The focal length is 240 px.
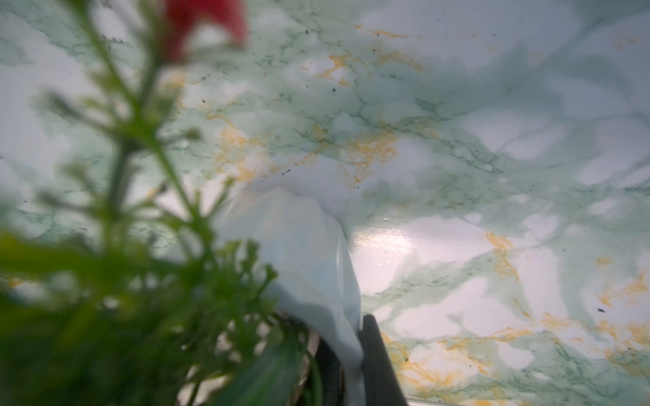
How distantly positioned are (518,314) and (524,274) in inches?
1.20

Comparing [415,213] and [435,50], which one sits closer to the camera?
[435,50]

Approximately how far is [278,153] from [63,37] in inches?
5.18

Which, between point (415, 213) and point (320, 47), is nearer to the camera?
point (320, 47)

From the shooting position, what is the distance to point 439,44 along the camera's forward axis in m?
0.124

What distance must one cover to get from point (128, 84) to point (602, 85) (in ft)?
0.893

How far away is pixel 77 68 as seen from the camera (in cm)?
14.4

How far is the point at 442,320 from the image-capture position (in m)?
0.170

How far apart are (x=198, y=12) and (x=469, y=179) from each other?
17.9 centimetres

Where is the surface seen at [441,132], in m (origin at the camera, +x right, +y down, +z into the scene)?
(0.070, -0.039, 0.135)

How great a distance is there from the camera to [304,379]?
0.077m

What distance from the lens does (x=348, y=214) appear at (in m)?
0.154

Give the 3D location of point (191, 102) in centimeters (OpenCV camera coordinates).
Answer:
(-7.8, -5.6, 14.3)

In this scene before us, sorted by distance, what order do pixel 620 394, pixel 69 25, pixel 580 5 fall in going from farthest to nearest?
pixel 620 394 > pixel 69 25 > pixel 580 5

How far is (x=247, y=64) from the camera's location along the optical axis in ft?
0.443

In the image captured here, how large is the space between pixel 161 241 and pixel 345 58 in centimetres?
16.2

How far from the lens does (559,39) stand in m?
0.117

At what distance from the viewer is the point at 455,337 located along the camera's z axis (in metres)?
0.173

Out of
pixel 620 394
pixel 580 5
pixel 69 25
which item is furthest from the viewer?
pixel 620 394

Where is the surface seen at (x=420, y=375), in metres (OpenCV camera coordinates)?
(0.076, 0.128, 0.187)

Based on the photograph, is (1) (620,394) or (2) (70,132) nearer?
(2) (70,132)

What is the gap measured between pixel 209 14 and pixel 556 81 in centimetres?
19.6

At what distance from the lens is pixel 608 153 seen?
0.129 metres
